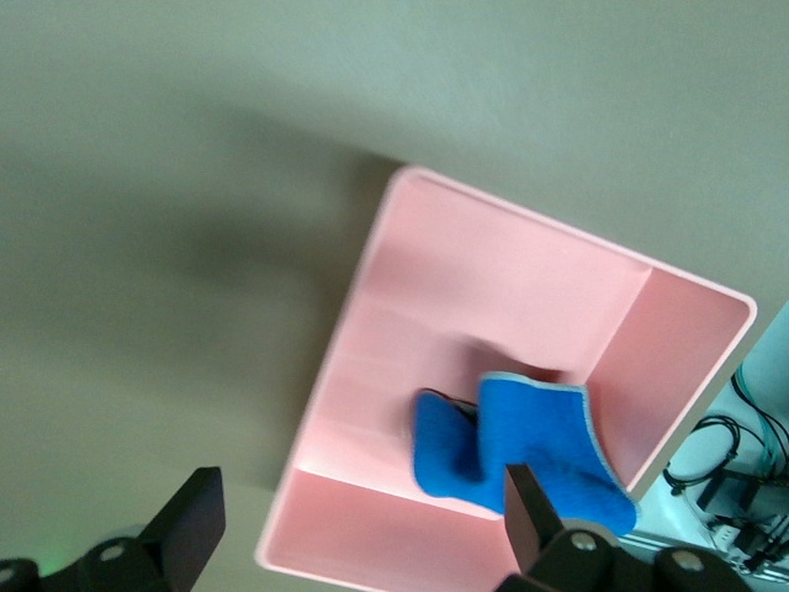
[request] Determine the axial distance between the fingertips and the pink bin seen at (493,273).
[reply] Close to 223 millimetres.
[request] hand lined up w/ the pink bin seen at (493,273) to within 40 millimetres? Write 1 for yes and 0 for no.
[reply] 0
[request] How far is the cloth seen at (530,444) from the end effector fingertips?
[reply] The cloth seen at (530,444) is 210 millimetres away.
